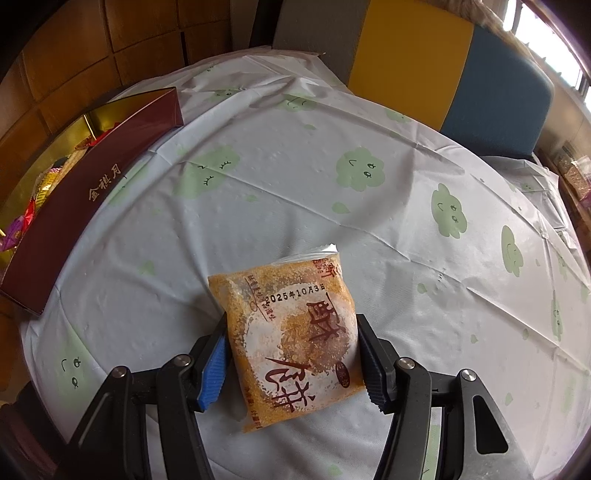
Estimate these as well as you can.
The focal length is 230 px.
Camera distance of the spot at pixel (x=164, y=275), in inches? Approx. 4.9in
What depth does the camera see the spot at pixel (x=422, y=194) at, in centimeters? Approx. 17.5cm
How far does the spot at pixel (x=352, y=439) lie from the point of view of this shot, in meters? Approx. 0.087m
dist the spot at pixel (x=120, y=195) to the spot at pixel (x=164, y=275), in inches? Approx. 4.4in
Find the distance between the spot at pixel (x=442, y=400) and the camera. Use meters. Approx. 0.061m
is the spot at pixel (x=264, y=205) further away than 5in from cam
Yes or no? Yes
